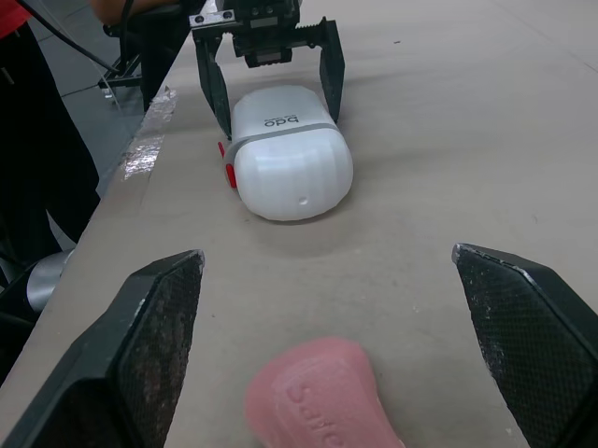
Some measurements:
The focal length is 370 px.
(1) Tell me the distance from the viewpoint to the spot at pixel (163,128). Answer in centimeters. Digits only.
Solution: 30.3
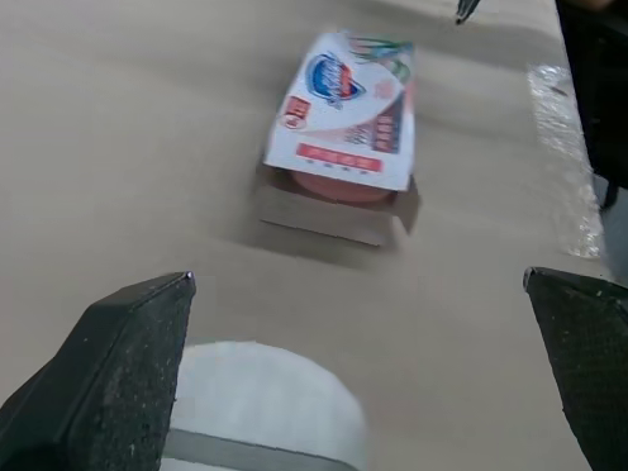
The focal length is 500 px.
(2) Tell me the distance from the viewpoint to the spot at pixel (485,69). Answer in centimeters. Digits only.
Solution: 34.1
